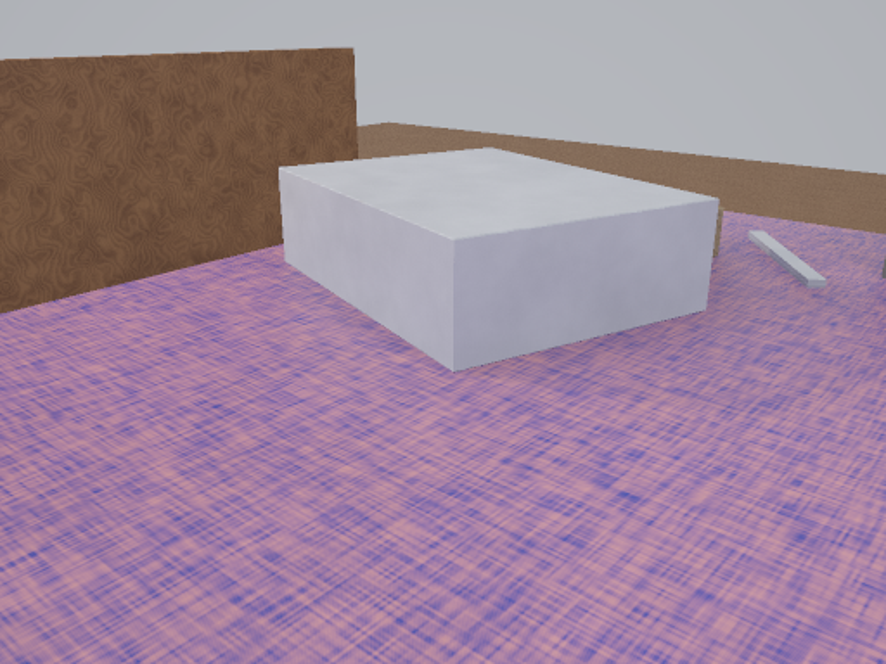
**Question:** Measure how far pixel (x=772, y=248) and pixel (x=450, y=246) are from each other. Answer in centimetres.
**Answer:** 36

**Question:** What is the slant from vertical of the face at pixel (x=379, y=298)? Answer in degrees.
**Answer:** 0

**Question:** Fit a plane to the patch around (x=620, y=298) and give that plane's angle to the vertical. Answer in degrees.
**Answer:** 0

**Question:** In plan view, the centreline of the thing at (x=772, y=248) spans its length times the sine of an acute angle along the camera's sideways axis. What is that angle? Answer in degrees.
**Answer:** 3

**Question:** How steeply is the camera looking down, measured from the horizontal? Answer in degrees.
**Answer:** 21

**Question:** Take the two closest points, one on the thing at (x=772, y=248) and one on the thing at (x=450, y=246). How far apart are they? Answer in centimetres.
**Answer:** 10

